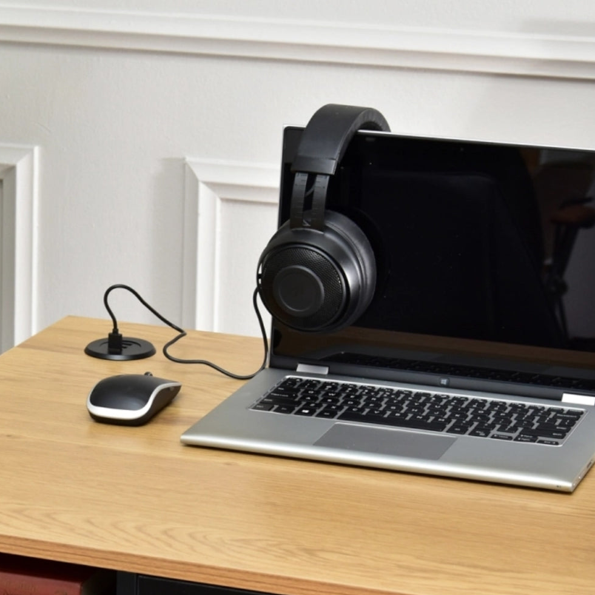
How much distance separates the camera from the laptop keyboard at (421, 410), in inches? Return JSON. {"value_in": 62.8}
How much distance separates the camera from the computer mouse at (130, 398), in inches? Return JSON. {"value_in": 61.7}
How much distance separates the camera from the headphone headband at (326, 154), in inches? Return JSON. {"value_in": 62.7}
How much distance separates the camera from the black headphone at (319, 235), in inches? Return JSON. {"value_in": 62.7}
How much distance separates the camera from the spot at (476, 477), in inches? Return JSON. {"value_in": 57.7}
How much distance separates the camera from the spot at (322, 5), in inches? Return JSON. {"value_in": 78.4}
